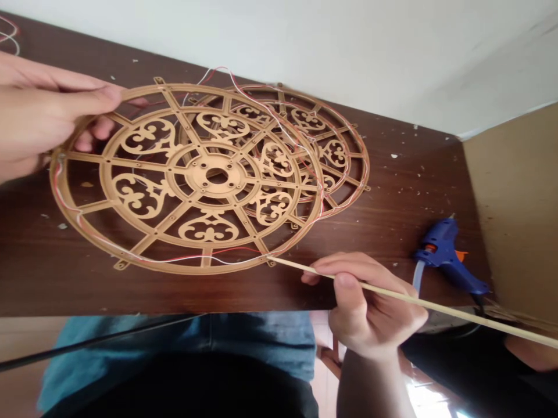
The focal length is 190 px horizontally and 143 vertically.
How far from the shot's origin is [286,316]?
343mm

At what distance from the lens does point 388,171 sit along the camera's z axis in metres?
0.319

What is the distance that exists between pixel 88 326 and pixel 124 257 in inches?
9.86

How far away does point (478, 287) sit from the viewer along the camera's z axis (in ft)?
0.936

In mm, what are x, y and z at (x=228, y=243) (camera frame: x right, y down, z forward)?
(-53, 48, 187)

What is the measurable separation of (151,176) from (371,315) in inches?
10.69

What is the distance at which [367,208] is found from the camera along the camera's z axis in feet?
0.929

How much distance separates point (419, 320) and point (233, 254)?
169mm

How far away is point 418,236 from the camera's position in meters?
0.302

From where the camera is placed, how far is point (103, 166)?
154 millimetres

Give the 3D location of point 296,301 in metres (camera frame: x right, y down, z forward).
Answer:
(0.023, 0.182, 0.275)

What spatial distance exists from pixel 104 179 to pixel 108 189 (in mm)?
12

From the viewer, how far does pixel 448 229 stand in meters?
0.301

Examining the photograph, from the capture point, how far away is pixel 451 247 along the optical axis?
0.949 feet

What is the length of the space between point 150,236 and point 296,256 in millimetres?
157

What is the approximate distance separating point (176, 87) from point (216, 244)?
222mm

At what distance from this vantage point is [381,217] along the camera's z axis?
0.288 metres

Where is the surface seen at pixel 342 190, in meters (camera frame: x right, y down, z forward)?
(0.090, -0.035, 0.285)
